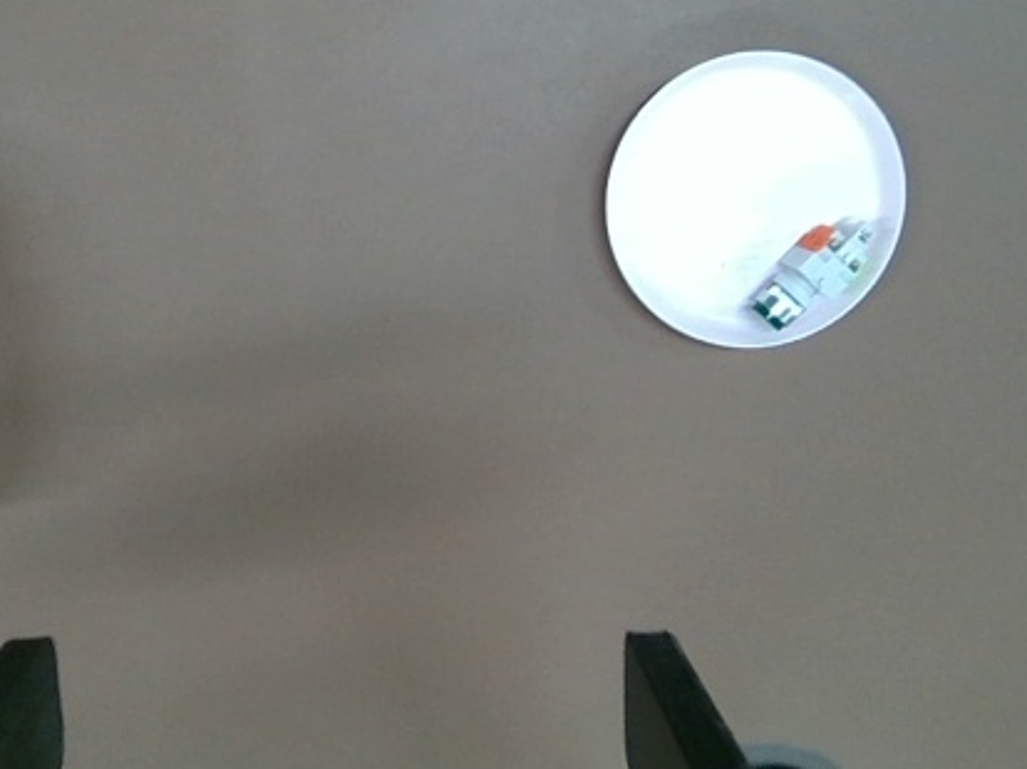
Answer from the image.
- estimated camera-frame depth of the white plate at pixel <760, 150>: 60.7 cm
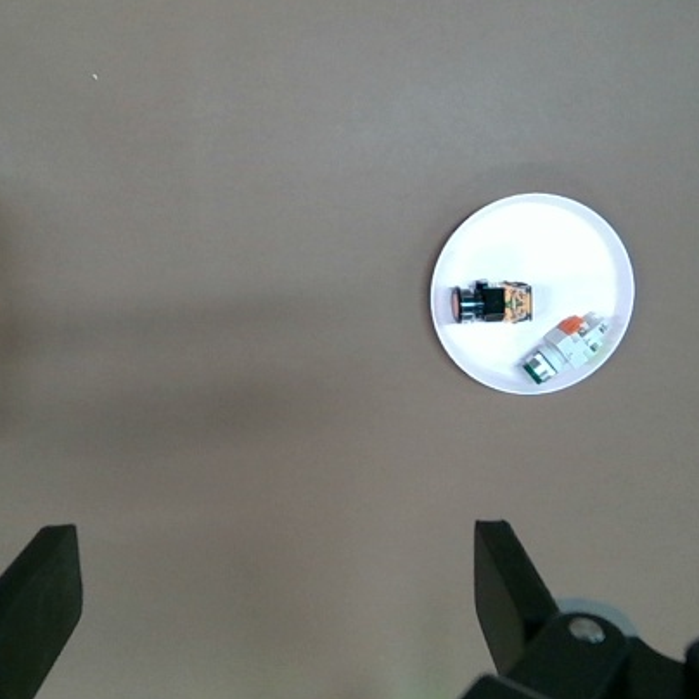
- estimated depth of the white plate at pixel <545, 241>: 61.7 cm
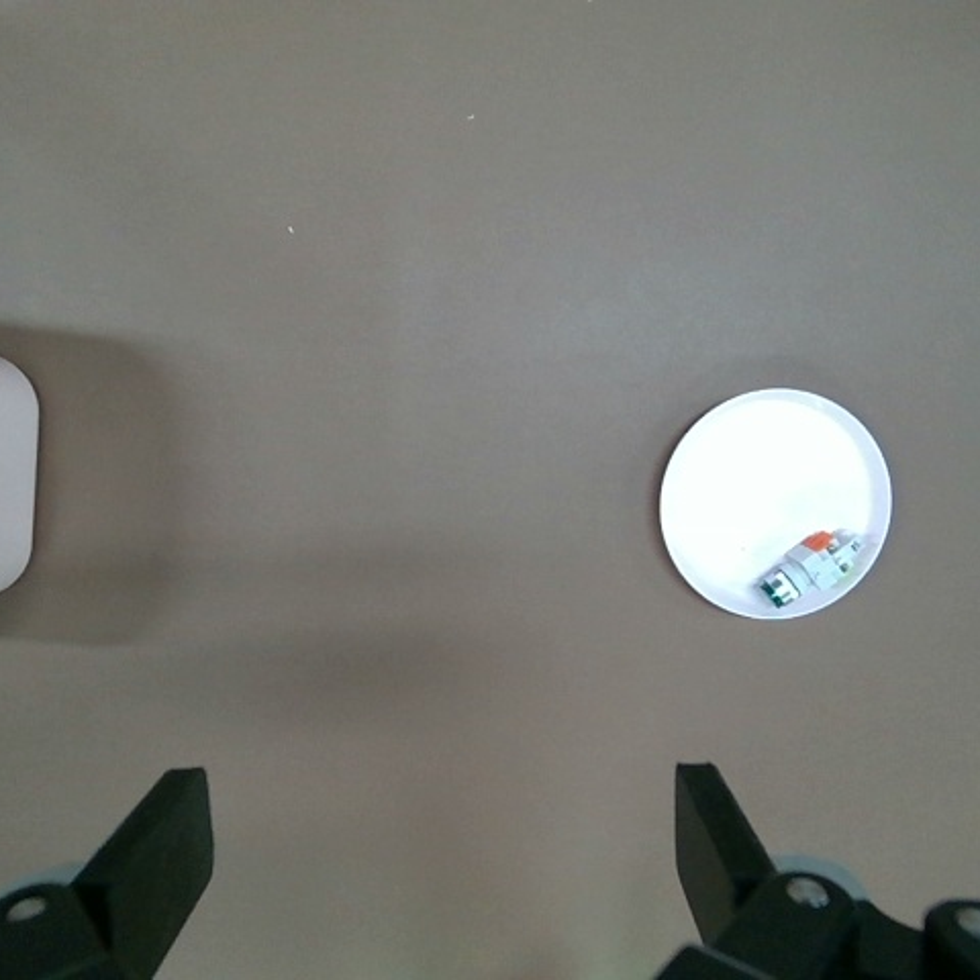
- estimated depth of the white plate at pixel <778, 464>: 64.0 cm
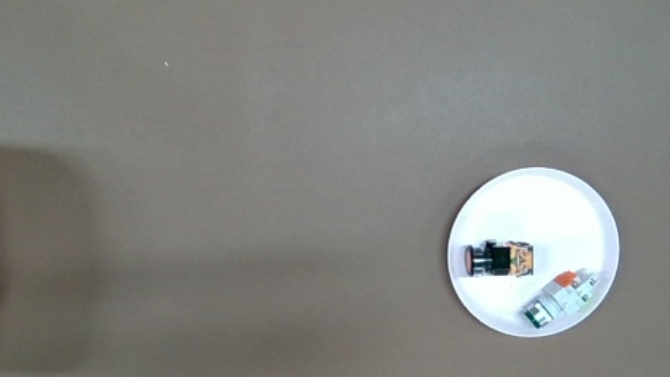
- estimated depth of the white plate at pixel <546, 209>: 61.9 cm
